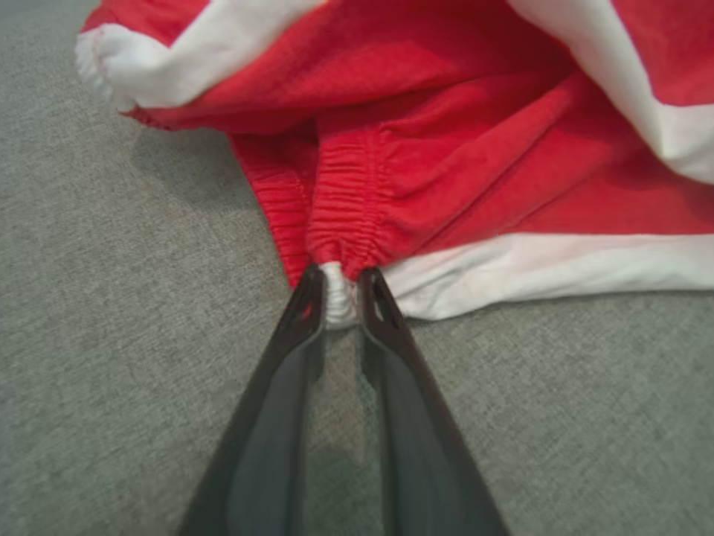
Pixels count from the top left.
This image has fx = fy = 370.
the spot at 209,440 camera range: 0.083 m
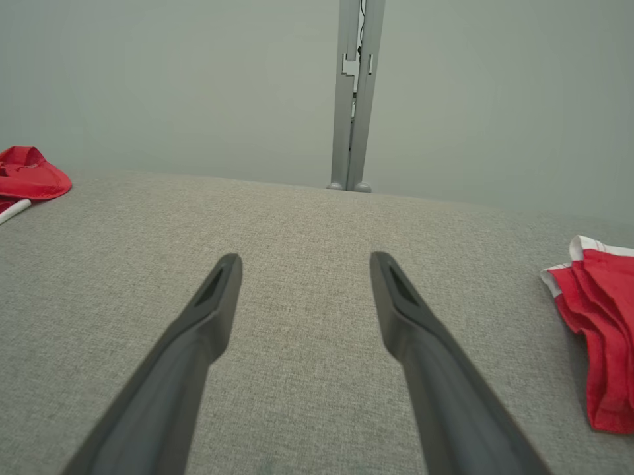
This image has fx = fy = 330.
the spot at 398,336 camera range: 0.085 m
